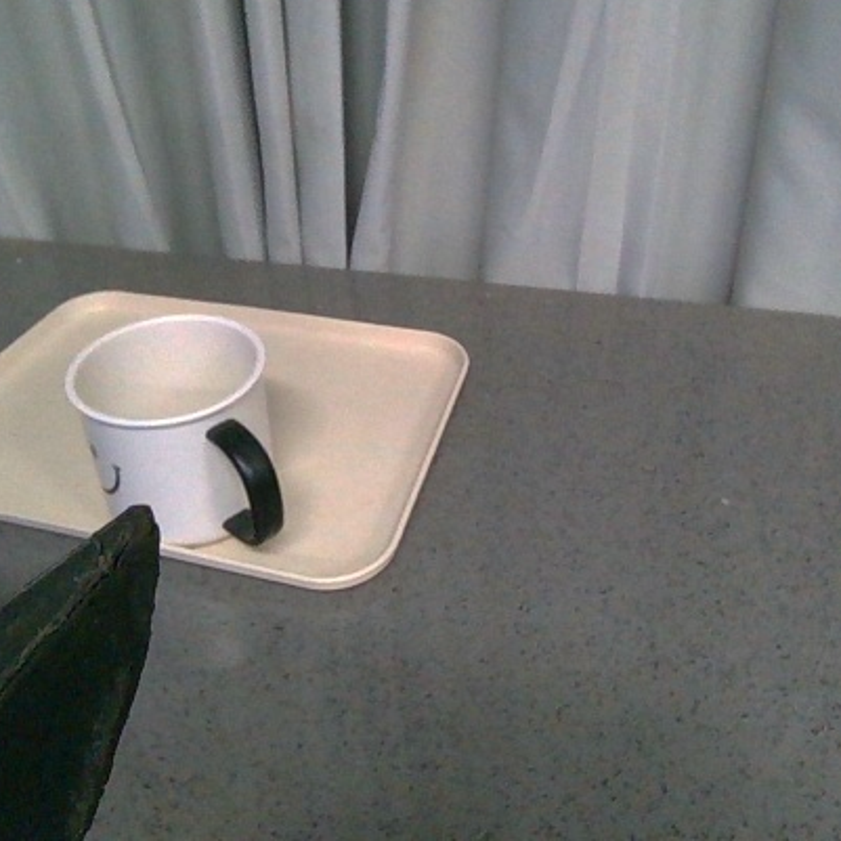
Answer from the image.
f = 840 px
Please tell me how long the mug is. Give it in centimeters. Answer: 11.9 centimetres
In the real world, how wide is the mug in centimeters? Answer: 8.2 centimetres
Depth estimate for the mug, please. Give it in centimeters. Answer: 45.4 centimetres
